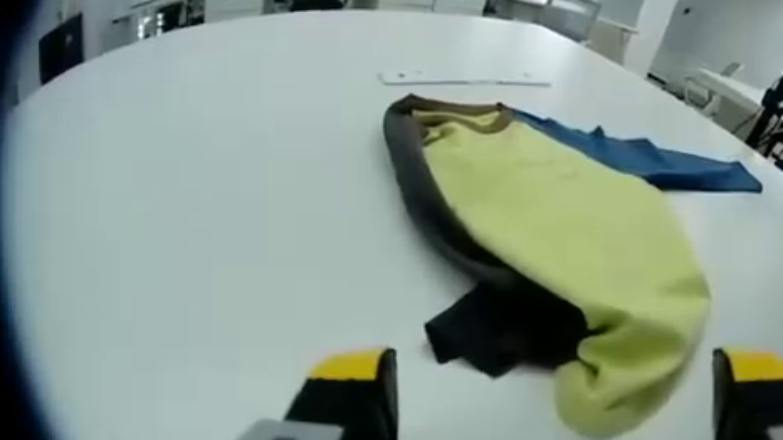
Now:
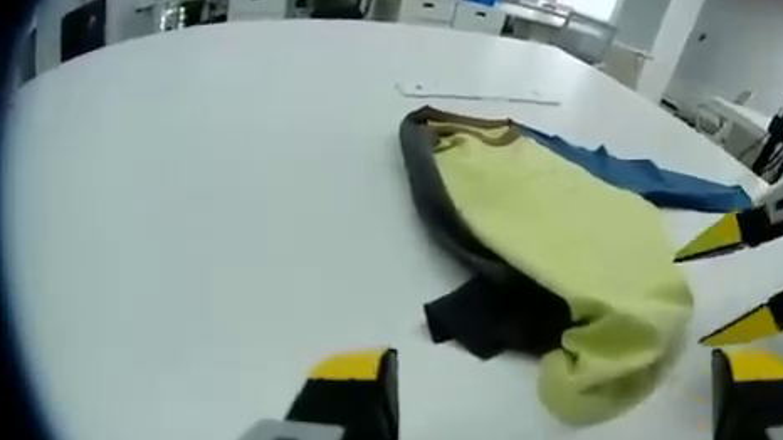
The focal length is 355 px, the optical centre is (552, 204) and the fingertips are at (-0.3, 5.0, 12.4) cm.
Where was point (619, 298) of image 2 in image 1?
[634, 300]
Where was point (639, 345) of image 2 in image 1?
[661, 350]
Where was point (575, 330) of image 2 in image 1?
[592, 339]
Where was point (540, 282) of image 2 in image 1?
[548, 288]
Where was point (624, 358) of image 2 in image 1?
[646, 367]
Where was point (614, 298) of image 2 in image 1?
[629, 301]
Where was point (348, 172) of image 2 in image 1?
[332, 172]
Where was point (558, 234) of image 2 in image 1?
[563, 229]
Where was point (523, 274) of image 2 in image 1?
[528, 279]
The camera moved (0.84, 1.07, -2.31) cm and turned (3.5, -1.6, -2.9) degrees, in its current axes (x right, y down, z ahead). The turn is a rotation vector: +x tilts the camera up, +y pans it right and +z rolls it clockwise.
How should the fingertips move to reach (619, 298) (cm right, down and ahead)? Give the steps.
Match in image 1: (634, 300)
Lens distortion: small
Without the rotation = (634, 300) rotated by (-3.5, 1.6, 2.9) degrees = (641, 329)
Shift in y = 329 - 298 = 31 px
Pixels from centre = 329 - 204 = 125 px
Depth = (focal length * move down - pixels from centre * move ahead) / shift = (355 * 1.07 - 125 * (-2.31)) / 31 = (379.85 - (-288.75)) / 31 = 668.6 / 31 = 21.6 cm
Right of the camera ≈ 4.2 cm
Down from the camera ≈ 5.9 cm
From the fingertips = (right, down, depth) - fingertips = (4.2, 5.9, 21.6) - (-0.3, 5.0, 12.4) = (4.5, 0.9, 9.2) cm
Between the fingers? no
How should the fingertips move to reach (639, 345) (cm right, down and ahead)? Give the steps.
Match in image 1: (661, 350)
Lens distortion: too large to triangulate
Depth by eye ≈ 19.2 cm
Right of the camera ≈ 5.1 cm
Down from the camera ≈ 8.3 cm
From the fingertips = (right, down, depth) - fingertips = (5.1, 8.3, 19.2) - (-0.3, 5.0, 12.4) = (5.4, 3.3, 6.8) cm
Between the fingers? no
